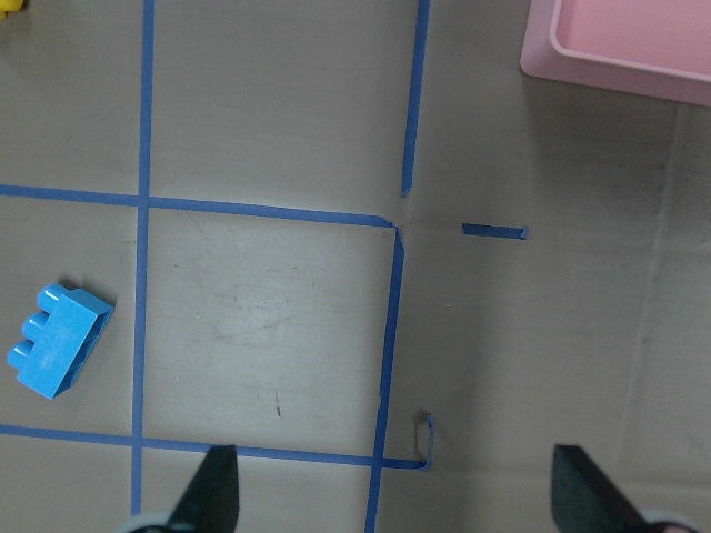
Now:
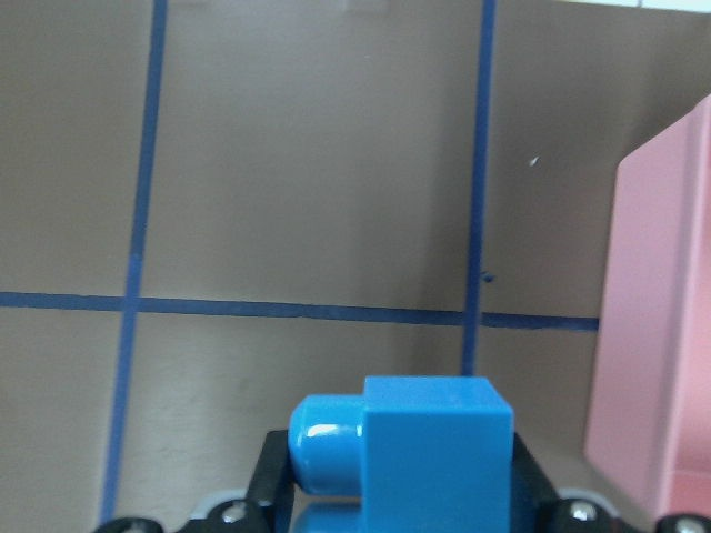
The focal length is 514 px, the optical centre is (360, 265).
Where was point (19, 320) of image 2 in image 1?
out of view
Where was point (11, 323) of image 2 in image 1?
out of view
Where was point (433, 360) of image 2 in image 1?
out of view
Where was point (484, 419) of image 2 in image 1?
moved
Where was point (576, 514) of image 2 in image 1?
on the gripper
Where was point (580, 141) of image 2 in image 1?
out of view
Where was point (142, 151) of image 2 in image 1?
out of view
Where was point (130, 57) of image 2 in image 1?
out of view
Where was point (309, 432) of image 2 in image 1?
moved
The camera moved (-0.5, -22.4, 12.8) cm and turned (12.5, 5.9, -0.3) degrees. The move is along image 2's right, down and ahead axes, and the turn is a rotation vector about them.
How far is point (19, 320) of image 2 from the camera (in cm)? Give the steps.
Match in image 1: out of view, so can't triangulate
Depth ~ 34.4 cm
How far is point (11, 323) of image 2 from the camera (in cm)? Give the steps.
Match in image 1: out of view, so can't triangulate
Depth ~ 34.4 cm
